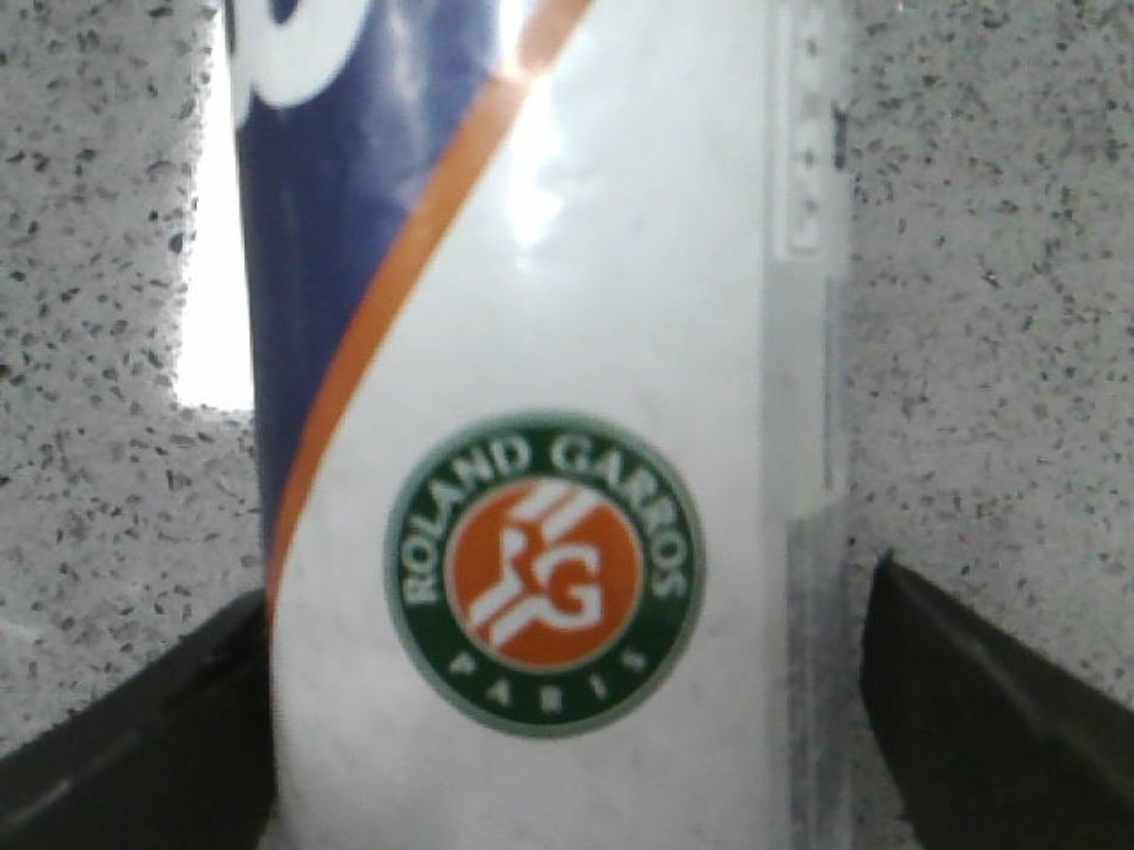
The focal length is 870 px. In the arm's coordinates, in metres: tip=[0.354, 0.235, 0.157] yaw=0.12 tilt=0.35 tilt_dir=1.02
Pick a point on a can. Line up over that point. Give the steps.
Can: pixel (544, 234)
Spot straight below the gripper: (583, 644)
Gap right in the picture ≈ -0.011 m
Gap up in the picture ≈ 0.050 m
Picture right, in the arm's axes = (cos(yaw), sin(yaw)) = (cos(0.12), sin(0.12)) = (0.993, 0.120)
Picture up, in the arm's axes = (-sin(yaw), cos(yaw)) = (-0.120, 0.993)
Move = gap right × picture right + gap up × picture up = -0.011 × (0.993, 0.120) + 0.050 × (-0.120, 0.993) = (-0.017, 0.048) m
New position = tip + move = (0.354, 0.235) + (-0.017, 0.048) = (0.337, 0.283) m
Distance to move = √((-0.017)² + 0.048²) = 0.051 m
Lined up to begin with (within 0.02 m)? 0.051 ≥ 0.02, so no
